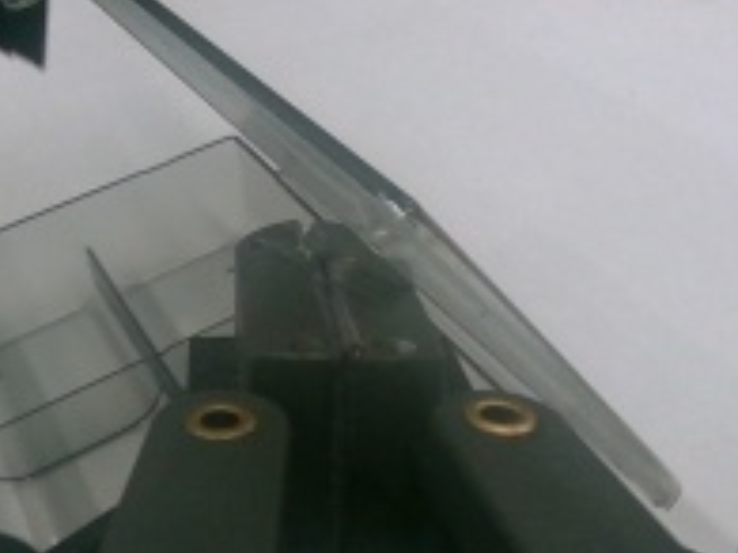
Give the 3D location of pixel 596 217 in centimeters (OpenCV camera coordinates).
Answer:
(8.0, -2.1, 31.2)

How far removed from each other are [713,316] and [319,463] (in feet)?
0.732

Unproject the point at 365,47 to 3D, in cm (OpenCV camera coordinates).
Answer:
(-0.3, -11.3, 41.3)

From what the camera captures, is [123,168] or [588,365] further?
[123,168]

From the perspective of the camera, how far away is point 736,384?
0.254 metres

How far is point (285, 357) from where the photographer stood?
0.079 meters

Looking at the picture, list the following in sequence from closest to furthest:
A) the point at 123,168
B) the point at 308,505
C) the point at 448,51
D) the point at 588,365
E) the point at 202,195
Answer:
the point at 308,505 < the point at 588,365 < the point at 202,195 < the point at 123,168 < the point at 448,51

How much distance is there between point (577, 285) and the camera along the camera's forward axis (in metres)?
0.286

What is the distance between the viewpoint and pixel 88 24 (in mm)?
449

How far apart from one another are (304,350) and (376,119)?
296mm

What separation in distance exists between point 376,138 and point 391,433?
28.4 centimetres

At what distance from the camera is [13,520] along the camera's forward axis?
0.714 feet

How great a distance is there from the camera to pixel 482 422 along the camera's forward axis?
75 millimetres

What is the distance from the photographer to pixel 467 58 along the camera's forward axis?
40.0cm

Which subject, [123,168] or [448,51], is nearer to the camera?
[123,168]

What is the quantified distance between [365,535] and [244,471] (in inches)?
0.80

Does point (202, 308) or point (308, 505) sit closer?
point (308, 505)

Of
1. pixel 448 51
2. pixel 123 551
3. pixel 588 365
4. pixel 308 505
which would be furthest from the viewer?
pixel 448 51

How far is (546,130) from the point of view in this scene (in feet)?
1.162

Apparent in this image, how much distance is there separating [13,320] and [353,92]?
0.188m

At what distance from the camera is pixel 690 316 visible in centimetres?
27.4

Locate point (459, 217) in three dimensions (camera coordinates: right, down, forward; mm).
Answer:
(32, -22, 314)
